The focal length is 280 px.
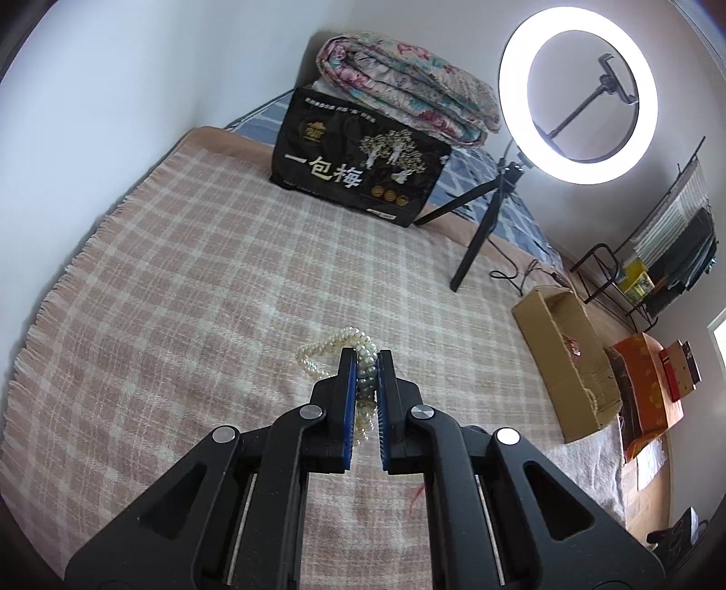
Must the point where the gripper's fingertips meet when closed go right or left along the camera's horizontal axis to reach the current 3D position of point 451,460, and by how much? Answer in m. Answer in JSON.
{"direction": "right", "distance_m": 0.022}

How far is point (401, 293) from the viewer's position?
0.339 metres

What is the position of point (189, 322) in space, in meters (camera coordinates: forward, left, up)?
(0.207, 0.151, -0.031)

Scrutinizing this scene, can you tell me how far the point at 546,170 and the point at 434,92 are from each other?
76.0cm

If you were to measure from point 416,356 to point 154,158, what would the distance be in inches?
17.61

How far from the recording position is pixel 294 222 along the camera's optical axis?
340 millimetres

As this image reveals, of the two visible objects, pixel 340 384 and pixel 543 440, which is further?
pixel 543 440

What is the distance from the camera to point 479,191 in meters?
0.374

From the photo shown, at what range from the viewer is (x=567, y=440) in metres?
0.286

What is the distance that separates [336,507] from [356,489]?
23mm

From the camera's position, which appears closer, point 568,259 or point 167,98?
point 167,98

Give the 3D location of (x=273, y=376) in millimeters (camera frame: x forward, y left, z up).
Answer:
(217, 75, -75)

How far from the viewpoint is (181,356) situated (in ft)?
0.615

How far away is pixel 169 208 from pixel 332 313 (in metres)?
0.237

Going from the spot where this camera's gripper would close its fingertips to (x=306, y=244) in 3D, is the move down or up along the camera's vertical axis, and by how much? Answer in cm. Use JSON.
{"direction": "up", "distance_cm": 8.5}

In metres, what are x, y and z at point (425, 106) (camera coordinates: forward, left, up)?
(0.874, -0.229, 0.674)

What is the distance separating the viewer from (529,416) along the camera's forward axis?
0.295 metres

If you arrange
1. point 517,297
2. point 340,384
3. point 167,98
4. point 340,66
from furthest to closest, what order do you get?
point 340,66, point 517,297, point 167,98, point 340,384

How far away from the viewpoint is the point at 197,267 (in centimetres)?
24.3

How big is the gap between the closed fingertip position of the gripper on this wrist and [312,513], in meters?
0.145

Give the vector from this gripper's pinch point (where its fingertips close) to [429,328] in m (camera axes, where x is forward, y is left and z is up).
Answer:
(0.193, -0.077, -0.015)

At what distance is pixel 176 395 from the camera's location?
0.169 meters

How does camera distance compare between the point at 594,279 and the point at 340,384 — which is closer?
the point at 340,384

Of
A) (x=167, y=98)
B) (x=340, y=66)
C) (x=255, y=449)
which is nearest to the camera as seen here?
(x=255, y=449)

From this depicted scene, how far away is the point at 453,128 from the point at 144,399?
116.9cm

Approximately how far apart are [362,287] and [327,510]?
0.767ft

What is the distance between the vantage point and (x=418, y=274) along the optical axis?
380 mm
